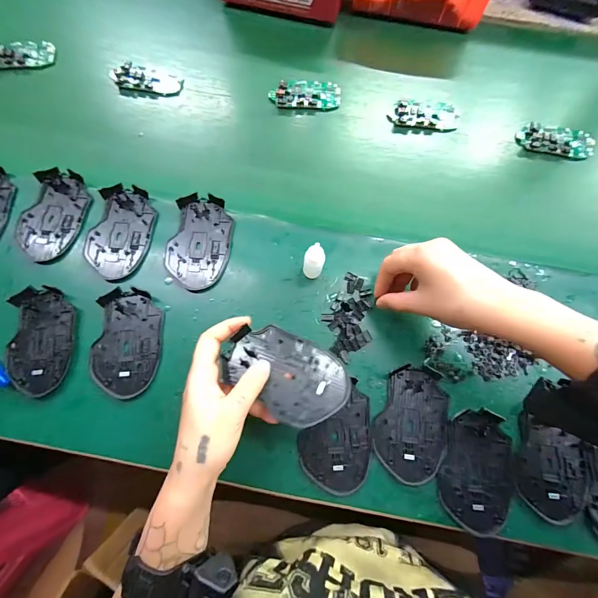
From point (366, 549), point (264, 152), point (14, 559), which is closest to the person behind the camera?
point (366, 549)

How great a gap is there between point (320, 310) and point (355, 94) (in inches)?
12.74

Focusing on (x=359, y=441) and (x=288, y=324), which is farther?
(x=288, y=324)

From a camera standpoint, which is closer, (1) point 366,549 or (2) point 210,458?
(2) point 210,458

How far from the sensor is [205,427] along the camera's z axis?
26.0cm

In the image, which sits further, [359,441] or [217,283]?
[217,283]

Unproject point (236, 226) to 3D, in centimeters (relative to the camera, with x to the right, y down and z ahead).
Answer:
(-7.7, -8.9, 40.1)

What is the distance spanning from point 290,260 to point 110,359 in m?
0.230

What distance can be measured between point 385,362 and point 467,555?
330 mm

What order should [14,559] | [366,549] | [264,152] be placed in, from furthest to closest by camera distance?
[14,559]
[264,152]
[366,549]

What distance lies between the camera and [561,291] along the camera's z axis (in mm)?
386

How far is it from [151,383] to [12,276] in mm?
217

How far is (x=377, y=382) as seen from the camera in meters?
0.359

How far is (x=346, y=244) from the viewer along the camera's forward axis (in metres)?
0.399

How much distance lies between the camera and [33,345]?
1.180 ft

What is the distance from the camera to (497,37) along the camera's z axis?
507 mm

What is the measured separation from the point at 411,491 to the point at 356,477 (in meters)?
0.056

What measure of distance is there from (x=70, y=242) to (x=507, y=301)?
1.523 ft

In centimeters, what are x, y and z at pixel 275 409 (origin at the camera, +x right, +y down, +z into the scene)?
(-2.1, 9.9, 29.2)

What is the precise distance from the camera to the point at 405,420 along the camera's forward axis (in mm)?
349

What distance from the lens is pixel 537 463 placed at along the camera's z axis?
0.339m

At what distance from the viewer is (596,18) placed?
1.649 ft

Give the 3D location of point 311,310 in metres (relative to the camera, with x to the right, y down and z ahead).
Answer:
(0.014, 0.013, 0.380)
